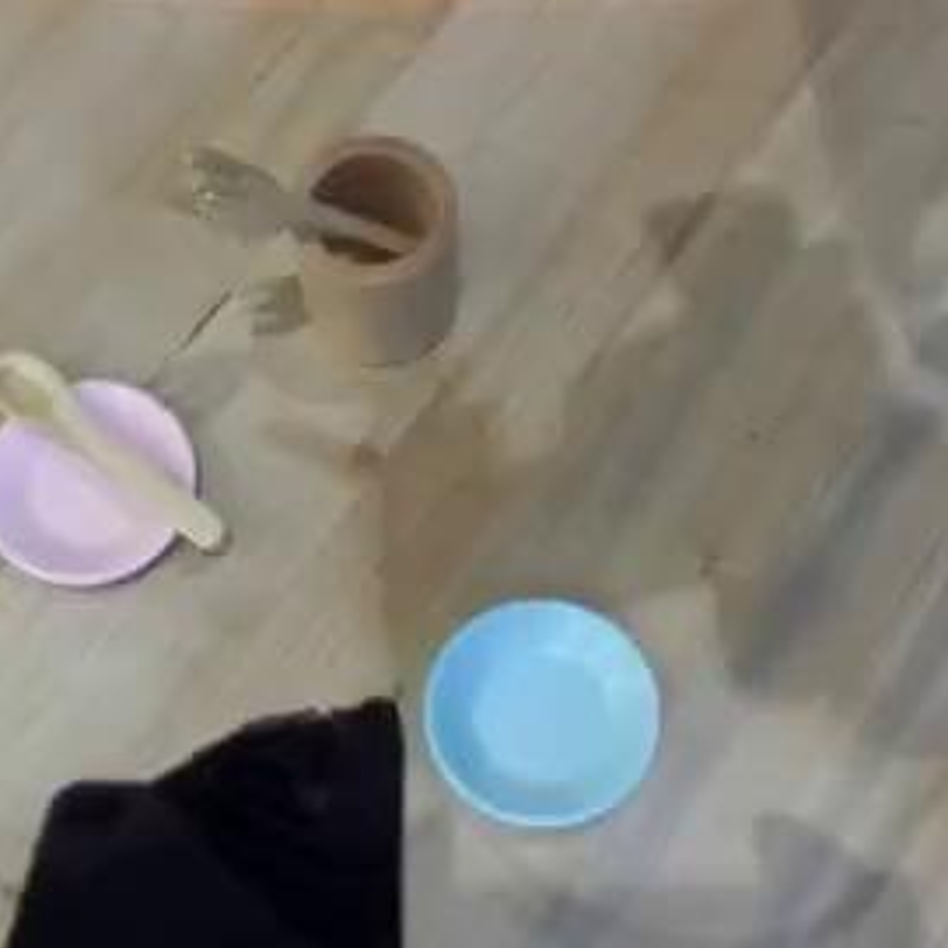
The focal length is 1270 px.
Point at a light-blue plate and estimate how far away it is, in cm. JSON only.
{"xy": [543, 683], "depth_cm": 43.9}
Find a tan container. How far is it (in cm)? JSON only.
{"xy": [383, 299], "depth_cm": 43.5}
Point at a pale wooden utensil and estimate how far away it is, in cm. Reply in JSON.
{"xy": [33, 393], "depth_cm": 46.7}
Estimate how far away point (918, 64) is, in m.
0.506
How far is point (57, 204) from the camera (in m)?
0.506
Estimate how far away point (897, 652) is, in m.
0.442
